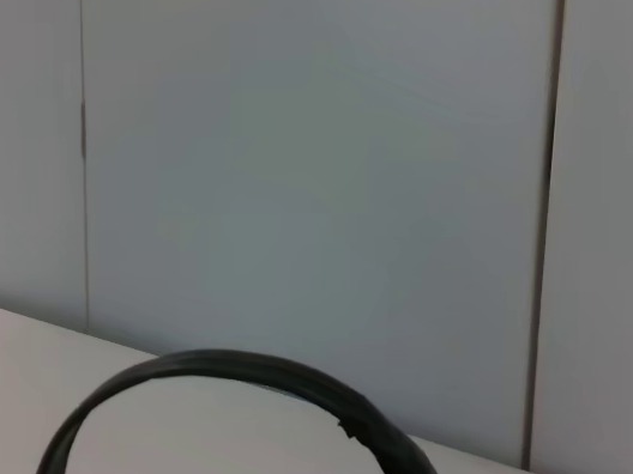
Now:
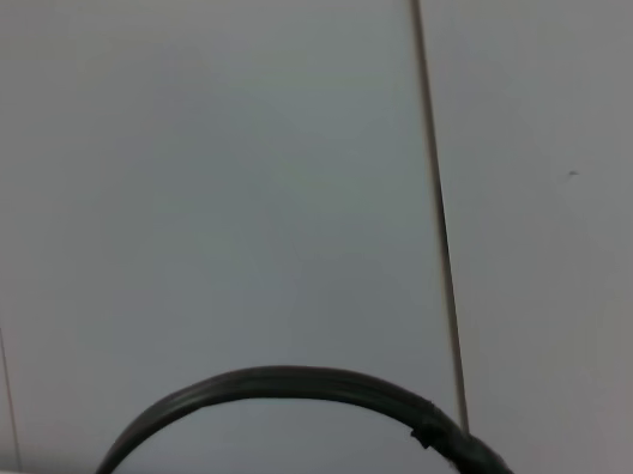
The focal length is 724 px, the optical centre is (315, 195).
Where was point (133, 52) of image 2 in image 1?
out of view
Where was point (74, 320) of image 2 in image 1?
[156, 199]
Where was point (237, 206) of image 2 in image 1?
[334, 111]
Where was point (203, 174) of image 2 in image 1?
[303, 72]
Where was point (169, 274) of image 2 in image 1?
[254, 169]
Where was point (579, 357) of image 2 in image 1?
out of view
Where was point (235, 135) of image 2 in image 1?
[343, 36]
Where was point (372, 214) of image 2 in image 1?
[473, 139]
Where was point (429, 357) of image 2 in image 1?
[507, 294]
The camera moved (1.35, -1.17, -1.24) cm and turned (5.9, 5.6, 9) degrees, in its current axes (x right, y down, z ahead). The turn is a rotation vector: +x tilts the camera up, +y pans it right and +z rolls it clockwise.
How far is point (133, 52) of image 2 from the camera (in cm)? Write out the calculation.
Match in image 1: out of view, so can't triangulate
Depth ≈ 52.0 cm
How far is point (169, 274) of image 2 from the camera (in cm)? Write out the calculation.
Match in image 1: (254, 169)
Lens distortion: small
Corrected for the turn = (254, 169) rotated by (-5.9, -5.6, -9) degrees = (184, 259)
Disparity in x = 184 - 169 = 15 px
Pixels from centre = 184 - 315 = -131 px
Depth = (focal length × move right - pixels from centre × move ahead) / disparity = (724 × 1.35 - (-131) × (-1.24)) / 15 = (977.4 - 162.44) / 15 = 814.96 / 15 = 54.3 cm
